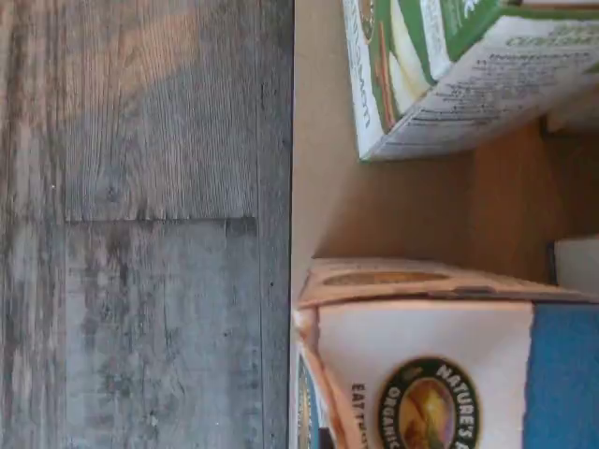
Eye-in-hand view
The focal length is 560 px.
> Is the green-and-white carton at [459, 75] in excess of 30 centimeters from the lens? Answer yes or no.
no
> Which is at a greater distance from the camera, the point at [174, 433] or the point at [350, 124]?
the point at [174, 433]
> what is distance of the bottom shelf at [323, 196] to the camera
31.4 centimeters
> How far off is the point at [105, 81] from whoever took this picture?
39.4 centimeters
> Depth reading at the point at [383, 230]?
31.4 centimeters
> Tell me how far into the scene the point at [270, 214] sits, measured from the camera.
39.1 centimeters
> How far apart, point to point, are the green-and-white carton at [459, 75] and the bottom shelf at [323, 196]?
16.7 centimeters
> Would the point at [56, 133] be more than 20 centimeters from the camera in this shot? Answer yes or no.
yes
